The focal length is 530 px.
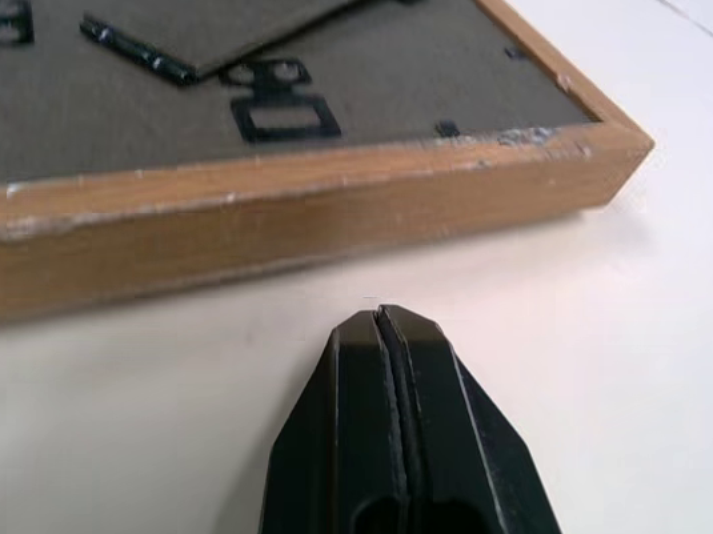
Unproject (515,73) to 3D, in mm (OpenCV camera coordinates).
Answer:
(43, -53, 145)

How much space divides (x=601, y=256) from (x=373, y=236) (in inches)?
2.71

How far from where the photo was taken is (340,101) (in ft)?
0.396

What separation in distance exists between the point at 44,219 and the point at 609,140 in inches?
4.62

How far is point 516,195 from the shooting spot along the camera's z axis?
117mm

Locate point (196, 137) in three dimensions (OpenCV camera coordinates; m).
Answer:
(-0.032, -0.026, 0.104)

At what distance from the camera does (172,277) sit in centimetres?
9.0

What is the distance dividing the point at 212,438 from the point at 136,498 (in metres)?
0.014

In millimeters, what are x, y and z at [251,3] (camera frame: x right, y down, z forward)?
(-27, -68, 136)

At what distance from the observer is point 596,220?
14.7cm

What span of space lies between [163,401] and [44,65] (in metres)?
0.078

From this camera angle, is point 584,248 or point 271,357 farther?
point 584,248

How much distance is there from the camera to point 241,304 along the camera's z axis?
0.105m

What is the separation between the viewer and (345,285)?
11.3 cm

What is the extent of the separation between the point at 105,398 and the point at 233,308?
28 mm

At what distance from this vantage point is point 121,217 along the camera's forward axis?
3.15 inches

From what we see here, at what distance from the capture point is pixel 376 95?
126 mm

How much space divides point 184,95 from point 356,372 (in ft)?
0.251

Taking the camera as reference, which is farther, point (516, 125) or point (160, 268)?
point (516, 125)

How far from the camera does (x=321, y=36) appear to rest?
0.141 metres
